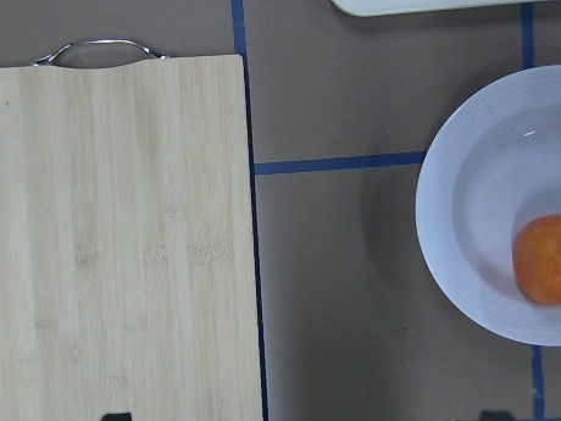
> Need depth of point (257, 244) from the camera. [mm]
485
> distance from camera to point (327, 50), in mm?
480
> What distance is point (371, 375) from the camera at, in mm?
492
> How far is point (60, 233) from me, looking through this camera, in mm?
471
> What's the depth to point (322, 380), in mm?
491
